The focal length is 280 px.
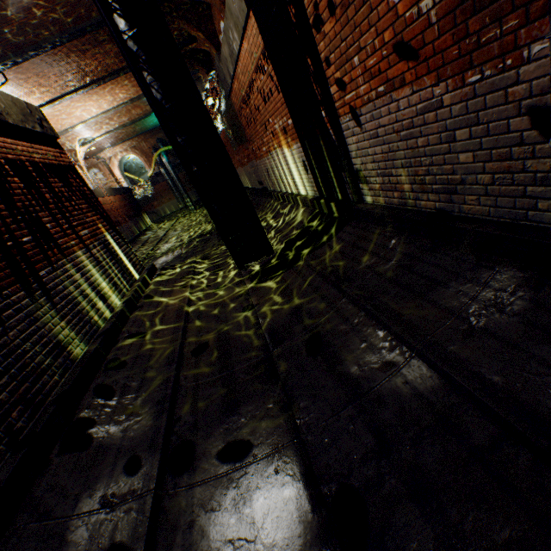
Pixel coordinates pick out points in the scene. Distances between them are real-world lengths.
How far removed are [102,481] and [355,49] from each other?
4.88 meters

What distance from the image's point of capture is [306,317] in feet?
12.3

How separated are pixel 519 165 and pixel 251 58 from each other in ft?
20.1

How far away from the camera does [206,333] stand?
4.47 metres

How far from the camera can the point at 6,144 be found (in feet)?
15.0

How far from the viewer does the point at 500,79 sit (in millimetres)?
1878

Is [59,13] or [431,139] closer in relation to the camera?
[431,139]

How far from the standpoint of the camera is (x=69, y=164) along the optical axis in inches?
252

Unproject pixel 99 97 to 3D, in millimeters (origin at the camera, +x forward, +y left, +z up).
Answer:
(18547, 11853, 11969)

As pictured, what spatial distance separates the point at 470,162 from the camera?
2381 millimetres

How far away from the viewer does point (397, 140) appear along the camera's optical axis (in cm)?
309

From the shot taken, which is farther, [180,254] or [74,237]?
[180,254]

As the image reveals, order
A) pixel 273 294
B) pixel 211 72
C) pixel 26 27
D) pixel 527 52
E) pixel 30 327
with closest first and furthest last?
1. pixel 527 52
2. pixel 30 327
3. pixel 273 294
4. pixel 26 27
5. pixel 211 72

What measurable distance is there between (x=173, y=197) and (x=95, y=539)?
36.5 meters

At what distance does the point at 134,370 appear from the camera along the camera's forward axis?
373 cm

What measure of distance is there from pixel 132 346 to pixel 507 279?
15.3ft

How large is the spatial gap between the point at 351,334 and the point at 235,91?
9010 mm

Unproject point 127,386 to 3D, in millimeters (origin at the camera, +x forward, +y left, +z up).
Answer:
(3443, 1845, -1383)

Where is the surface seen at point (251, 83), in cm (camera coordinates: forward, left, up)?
(688, 59, 480)

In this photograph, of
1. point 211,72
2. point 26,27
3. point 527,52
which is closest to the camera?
point 527,52

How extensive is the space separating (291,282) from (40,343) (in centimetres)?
352

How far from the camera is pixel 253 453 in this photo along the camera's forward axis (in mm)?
2379

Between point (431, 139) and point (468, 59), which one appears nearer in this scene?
point (468, 59)
